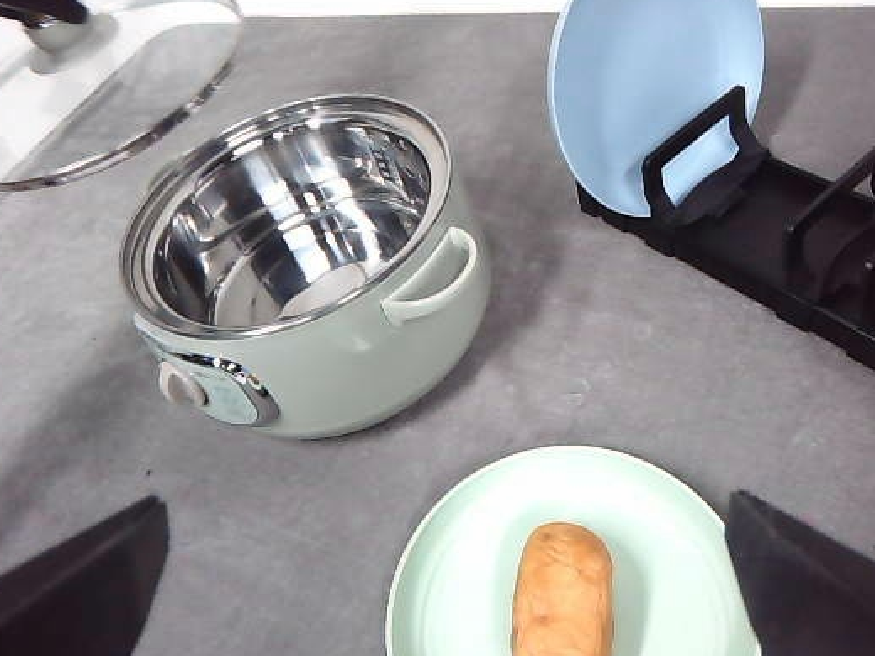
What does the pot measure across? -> 22.6 cm.
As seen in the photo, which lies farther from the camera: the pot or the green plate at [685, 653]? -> The pot.
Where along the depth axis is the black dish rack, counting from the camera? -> 50.1 cm.
